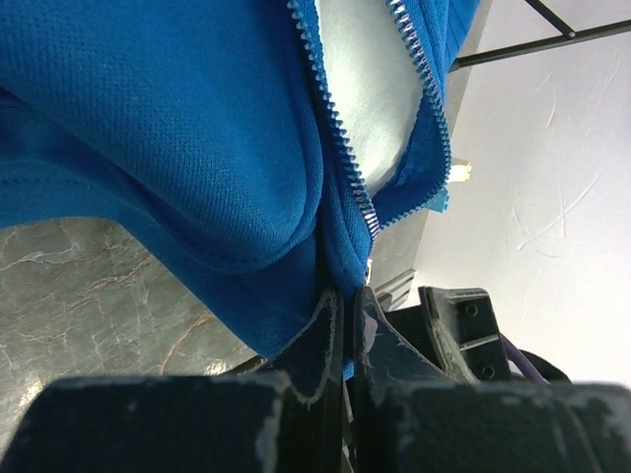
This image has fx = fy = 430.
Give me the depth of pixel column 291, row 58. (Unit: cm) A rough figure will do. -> around 10 cm
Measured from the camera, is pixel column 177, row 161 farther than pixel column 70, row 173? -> no
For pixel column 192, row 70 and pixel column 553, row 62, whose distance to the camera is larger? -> pixel column 553, row 62
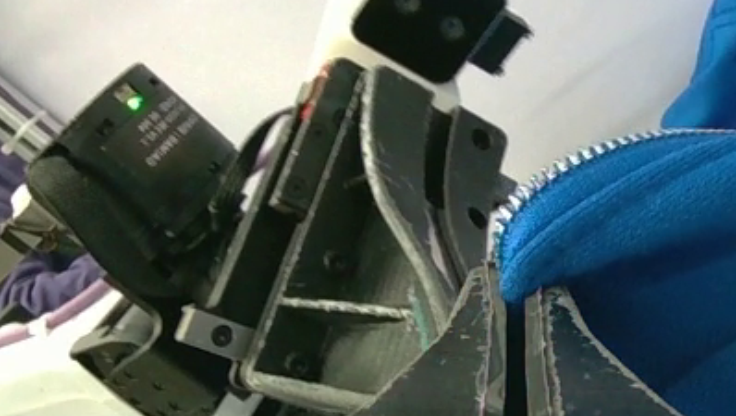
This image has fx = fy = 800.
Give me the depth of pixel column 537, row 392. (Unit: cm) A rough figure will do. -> around 9 cm
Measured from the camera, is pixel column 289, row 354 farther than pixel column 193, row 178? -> no
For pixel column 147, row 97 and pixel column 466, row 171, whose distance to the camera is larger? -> pixel column 147, row 97
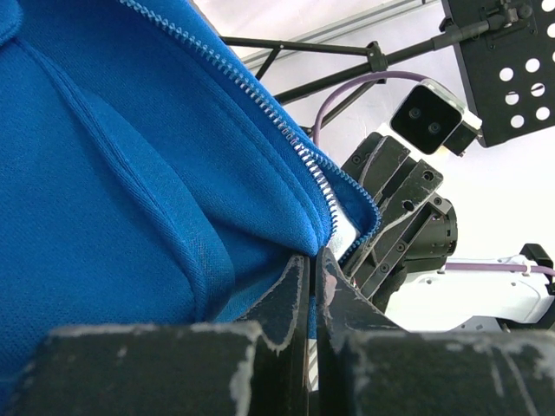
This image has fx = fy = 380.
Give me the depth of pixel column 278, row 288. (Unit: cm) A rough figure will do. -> around 10 cm
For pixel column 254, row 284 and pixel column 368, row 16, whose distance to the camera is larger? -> pixel column 368, row 16
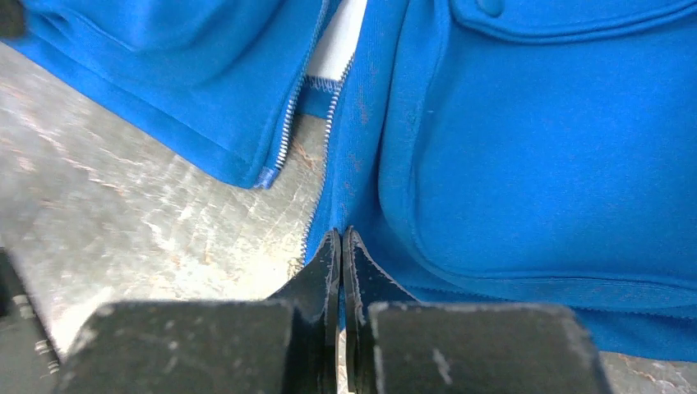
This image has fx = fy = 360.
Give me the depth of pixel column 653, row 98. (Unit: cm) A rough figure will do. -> around 14 cm
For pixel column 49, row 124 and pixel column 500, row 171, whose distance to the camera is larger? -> pixel column 49, row 124
